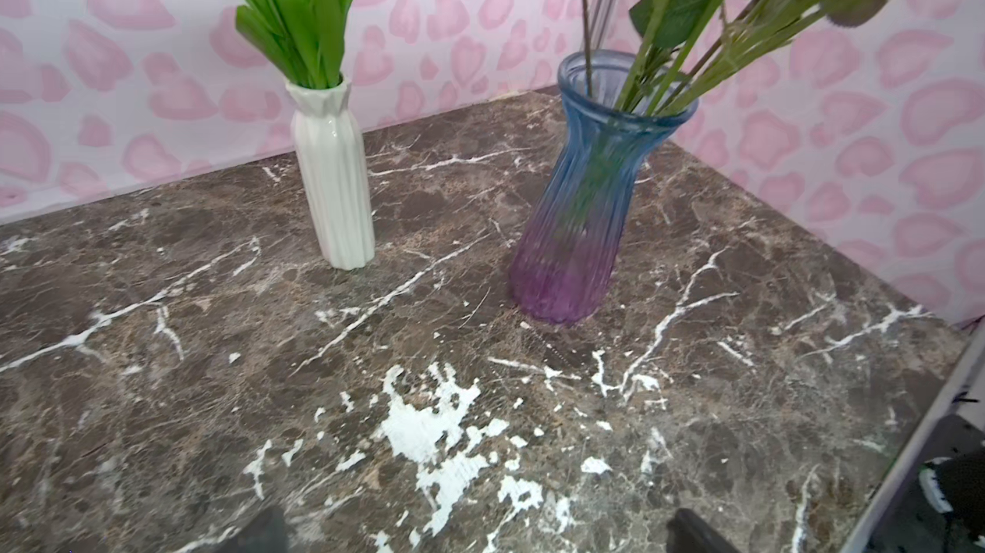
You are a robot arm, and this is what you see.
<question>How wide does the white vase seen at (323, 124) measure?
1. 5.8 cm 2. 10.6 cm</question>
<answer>1</answer>
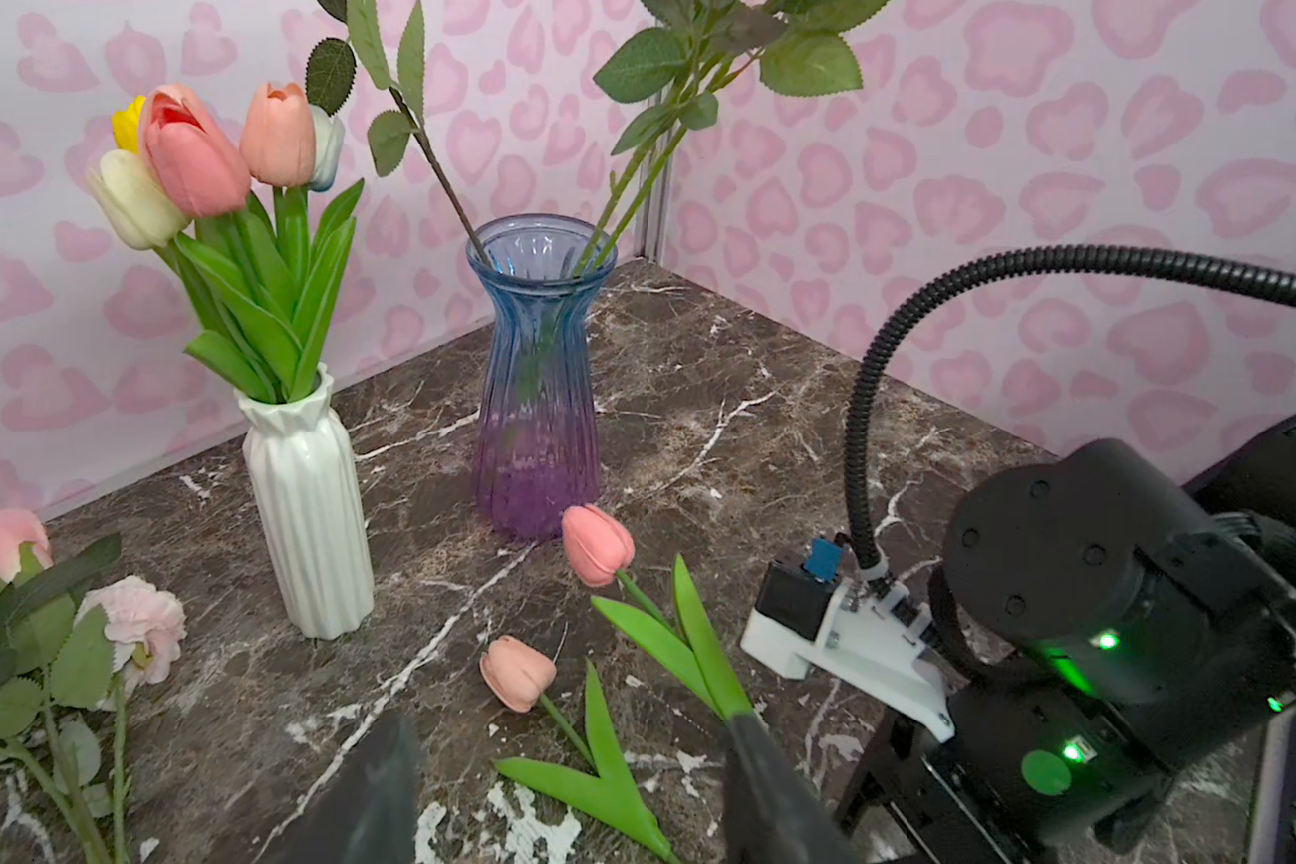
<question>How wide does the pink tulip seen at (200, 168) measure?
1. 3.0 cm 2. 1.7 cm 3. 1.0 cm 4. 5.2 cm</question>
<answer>1</answer>
